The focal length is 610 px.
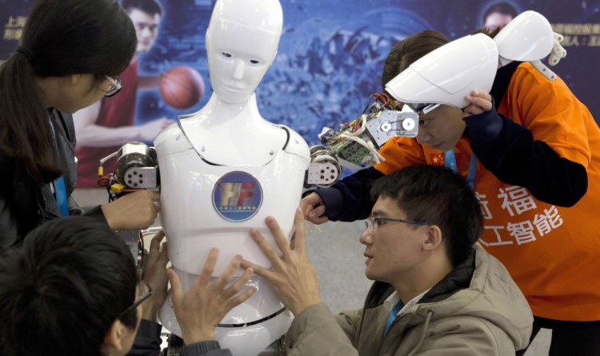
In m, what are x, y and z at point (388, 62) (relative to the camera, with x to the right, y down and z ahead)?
(0.22, -0.29, 1.54)

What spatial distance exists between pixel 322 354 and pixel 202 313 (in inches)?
10.1

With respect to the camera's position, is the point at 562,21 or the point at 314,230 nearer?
the point at 314,230

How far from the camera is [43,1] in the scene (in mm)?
1210

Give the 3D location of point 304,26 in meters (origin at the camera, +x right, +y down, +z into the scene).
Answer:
(0.03, -0.96, 3.86)

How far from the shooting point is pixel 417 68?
131cm

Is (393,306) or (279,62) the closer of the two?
(393,306)

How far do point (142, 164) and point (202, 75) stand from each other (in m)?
2.68

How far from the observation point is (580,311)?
1590mm

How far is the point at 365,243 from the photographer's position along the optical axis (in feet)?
4.73

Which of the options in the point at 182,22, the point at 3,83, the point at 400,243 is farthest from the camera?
the point at 182,22

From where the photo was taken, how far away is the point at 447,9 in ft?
13.0

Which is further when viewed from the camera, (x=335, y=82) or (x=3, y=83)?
(x=335, y=82)

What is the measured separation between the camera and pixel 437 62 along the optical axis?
51.1 inches

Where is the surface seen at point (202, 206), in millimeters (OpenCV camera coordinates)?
(-205, 59, 1281)

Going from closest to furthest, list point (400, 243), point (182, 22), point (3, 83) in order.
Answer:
point (3, 83)
point (400, 243)
point (182, 22)

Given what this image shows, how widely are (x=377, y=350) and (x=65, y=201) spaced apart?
80cm

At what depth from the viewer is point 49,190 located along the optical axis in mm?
1292

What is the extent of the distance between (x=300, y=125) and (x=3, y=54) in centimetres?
190

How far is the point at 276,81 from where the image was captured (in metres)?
3.91

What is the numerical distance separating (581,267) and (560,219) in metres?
0.14

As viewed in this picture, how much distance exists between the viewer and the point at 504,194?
1.55m

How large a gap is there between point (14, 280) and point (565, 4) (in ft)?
13.2
